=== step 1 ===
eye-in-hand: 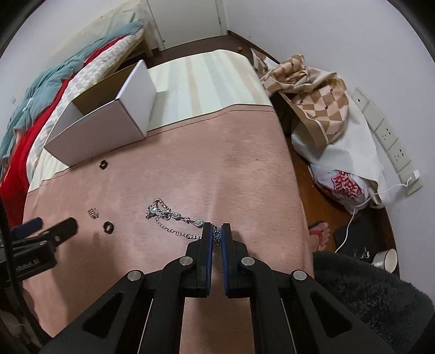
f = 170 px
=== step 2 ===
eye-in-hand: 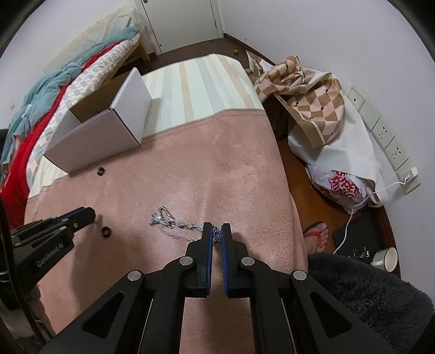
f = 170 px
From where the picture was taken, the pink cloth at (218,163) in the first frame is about 162 mm away.
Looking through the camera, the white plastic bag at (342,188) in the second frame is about 391 mm away.
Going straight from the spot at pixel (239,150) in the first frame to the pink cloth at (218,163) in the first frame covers 27 mm.
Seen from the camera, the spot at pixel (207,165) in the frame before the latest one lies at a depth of 163 mm.
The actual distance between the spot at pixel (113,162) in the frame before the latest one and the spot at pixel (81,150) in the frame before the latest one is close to 67 mm.
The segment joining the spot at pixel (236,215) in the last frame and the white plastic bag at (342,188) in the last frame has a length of 434 mm.
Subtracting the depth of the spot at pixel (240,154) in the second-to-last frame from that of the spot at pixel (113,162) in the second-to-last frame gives 27 mm.
